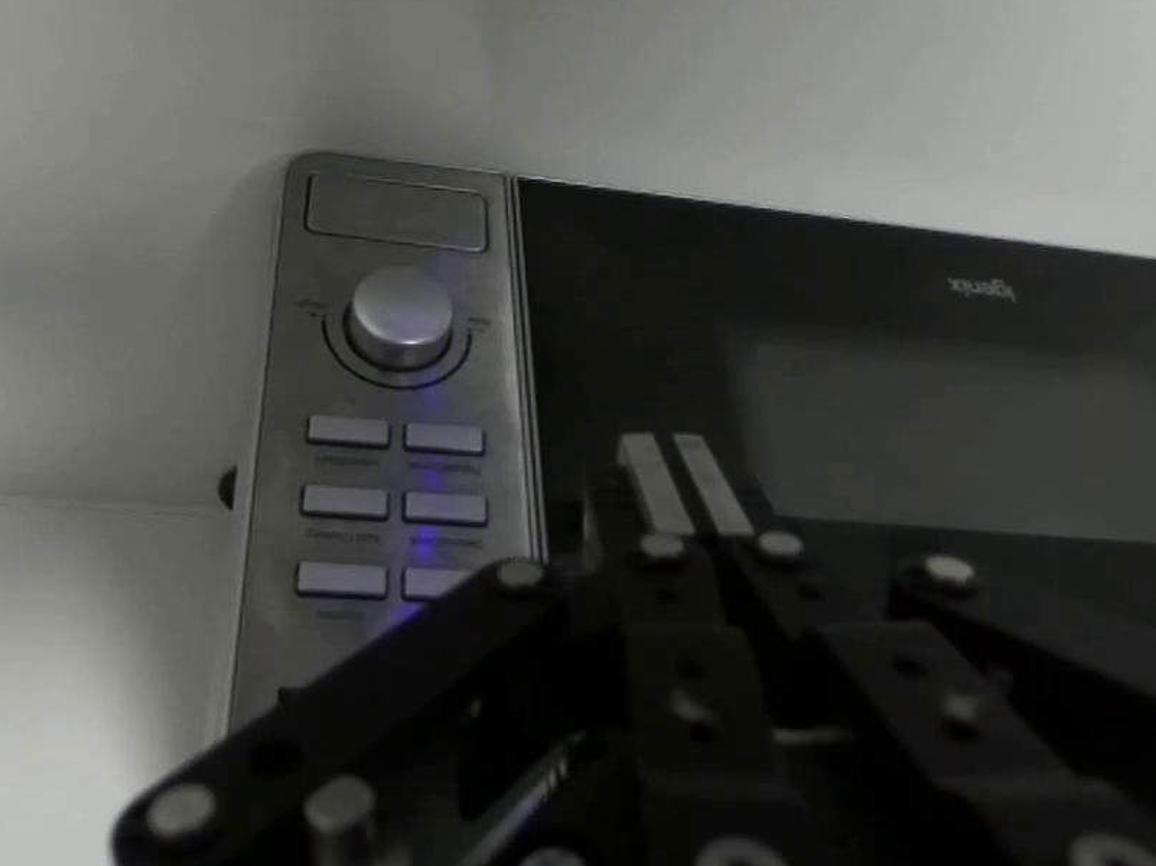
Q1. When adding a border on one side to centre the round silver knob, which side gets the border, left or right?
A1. Left.

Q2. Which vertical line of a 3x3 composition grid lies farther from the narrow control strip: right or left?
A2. Right.

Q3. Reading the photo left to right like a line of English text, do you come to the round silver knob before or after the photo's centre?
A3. Before.

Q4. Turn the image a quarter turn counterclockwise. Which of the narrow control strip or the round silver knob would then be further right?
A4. The narrow control strip.

